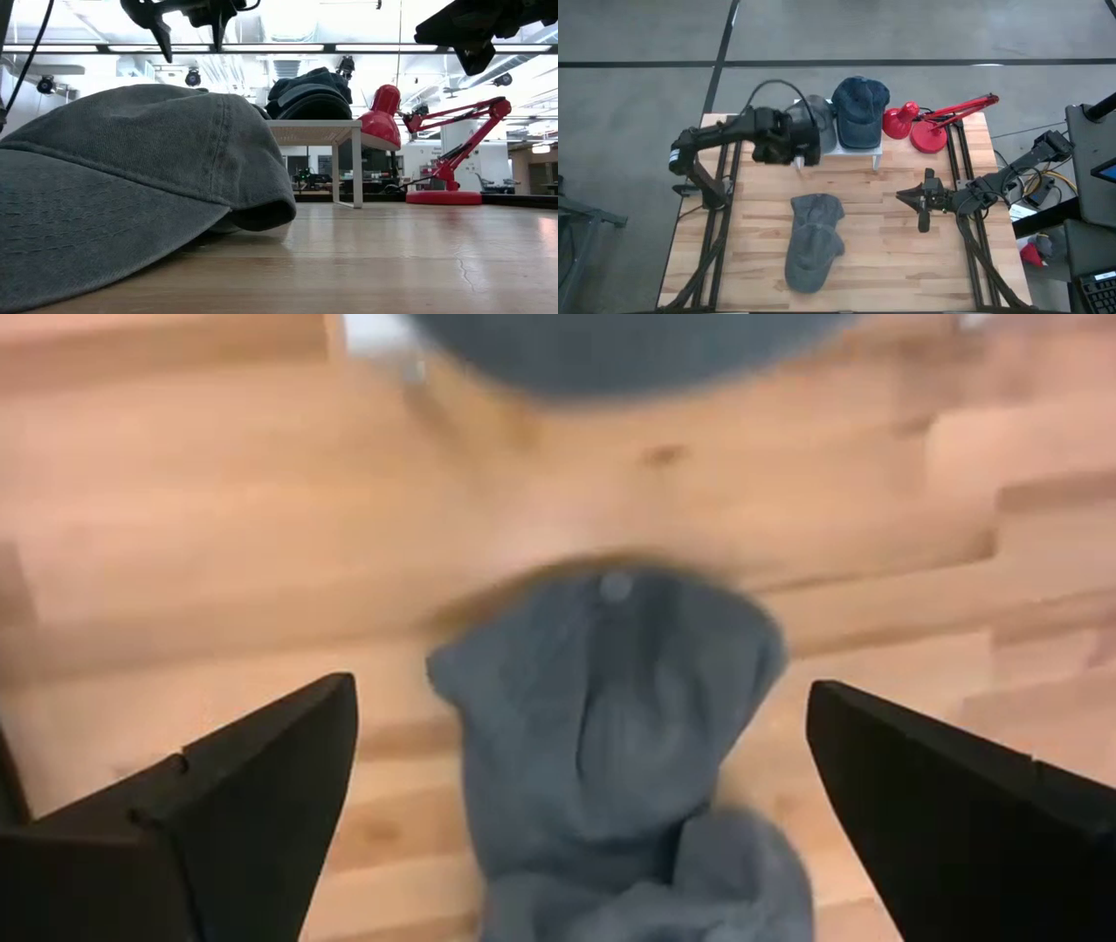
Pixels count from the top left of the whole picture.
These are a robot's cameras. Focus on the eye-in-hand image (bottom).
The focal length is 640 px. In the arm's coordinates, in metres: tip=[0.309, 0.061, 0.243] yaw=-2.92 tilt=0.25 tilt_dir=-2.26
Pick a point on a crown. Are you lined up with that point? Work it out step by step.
Crown: pixel (616, 587)
Going straight down, the gripper lands at: (464, 541)
Error right in the picture ~ 0.085 m
Error up in the picture ~ -0.027 m
Picture right, in the arm's axes = (cos(yaw), sin(yaw)) = (cos(-2.92), sin(-2.92)) = (-0.976, -0.220)
Picture up, in the arm's axes = (-sin(yaw), cos(yaw)) = (0.220, -0.976)
Move = error right * picture right + error up * picture up = 0.085 * (-0.976, -0.220) + (-0.027) * (0.220, -0.976) = (-0.089, 0.008) m
Goal = tip + move = (0.309, 0.061) + (-0.089, 0.008) = (0.220, 0.069) m
Distance to move = sqrt((-0.089)**2 + 0.008**2) = 0.089 m
Lined up (within 0.02 m)? 0.089 >= 0.02, so no
